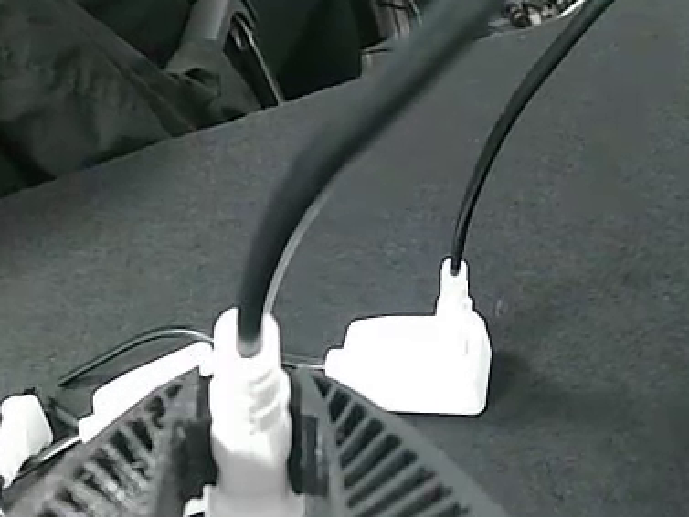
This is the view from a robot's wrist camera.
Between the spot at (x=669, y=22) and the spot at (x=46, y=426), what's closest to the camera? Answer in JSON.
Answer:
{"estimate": "spot at (x=46, y=426)"}
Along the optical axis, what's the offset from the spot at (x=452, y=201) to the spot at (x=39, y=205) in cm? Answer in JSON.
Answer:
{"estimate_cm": 9.6}
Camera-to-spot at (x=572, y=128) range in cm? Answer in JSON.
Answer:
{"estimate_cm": 35.1}
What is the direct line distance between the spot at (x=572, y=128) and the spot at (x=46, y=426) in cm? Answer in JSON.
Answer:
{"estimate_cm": 24.5}
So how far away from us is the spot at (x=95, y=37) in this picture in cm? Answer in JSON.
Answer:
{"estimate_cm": 44.6}
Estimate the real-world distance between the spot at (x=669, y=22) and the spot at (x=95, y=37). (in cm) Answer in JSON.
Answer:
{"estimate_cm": 28.5}
